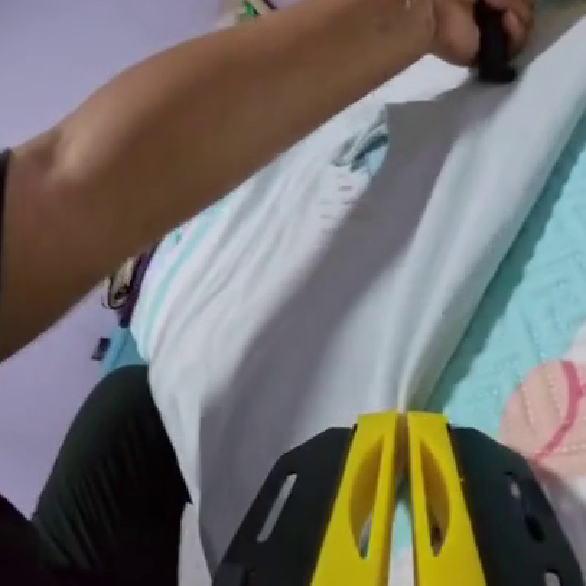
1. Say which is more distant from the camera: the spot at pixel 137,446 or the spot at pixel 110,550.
The spot at pixel 137,446
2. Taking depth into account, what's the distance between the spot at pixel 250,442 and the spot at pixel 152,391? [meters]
0.356 m
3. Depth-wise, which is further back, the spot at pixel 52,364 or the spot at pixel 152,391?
The spot at pixel 52,364
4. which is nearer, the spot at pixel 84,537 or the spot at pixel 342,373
The spot at pixel 342,373
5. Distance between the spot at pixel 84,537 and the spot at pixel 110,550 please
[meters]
0.039 m
